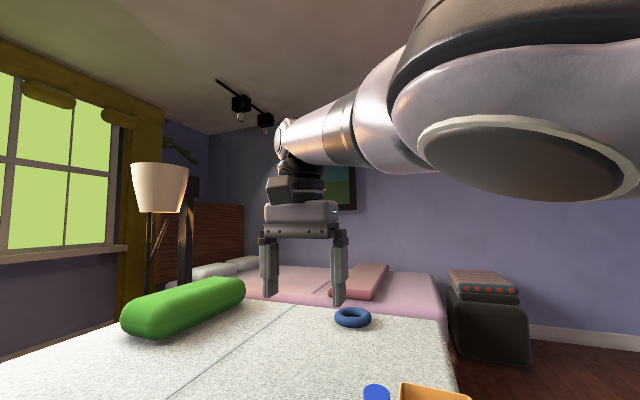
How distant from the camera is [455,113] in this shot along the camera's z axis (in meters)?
0.06

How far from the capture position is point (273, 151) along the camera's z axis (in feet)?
11.96

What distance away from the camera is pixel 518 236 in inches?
97.34

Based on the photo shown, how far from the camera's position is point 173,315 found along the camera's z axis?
80.1 cm

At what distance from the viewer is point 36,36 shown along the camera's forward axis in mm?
1922

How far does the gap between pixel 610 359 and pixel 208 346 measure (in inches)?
121.02

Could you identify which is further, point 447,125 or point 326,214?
point 326,214

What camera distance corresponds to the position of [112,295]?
2.72 m

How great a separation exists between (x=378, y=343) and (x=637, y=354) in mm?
2894

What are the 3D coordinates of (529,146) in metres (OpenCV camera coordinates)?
(0.050, -0.013, 0.057)

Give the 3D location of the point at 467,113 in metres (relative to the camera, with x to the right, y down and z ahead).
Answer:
(0.038, -0.022, 0.061)

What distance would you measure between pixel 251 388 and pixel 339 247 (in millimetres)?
504

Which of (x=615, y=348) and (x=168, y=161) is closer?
(x=615, y=348)

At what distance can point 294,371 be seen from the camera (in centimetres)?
62.6

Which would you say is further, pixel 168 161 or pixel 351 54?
pixel 168 161

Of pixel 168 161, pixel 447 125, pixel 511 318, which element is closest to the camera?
pixel 447 125

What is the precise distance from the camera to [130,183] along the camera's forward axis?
2.77 metres

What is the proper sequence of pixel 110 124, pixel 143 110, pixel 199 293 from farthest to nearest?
pixel 143 110 > pixel 110 124 > pixel 199 293

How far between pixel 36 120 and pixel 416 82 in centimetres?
336.6

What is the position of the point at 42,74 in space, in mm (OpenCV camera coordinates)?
(-2455, -1110, 2117)

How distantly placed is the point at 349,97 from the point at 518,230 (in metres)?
3.10

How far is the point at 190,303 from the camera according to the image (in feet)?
2.85

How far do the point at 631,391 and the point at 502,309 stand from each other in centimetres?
79.3
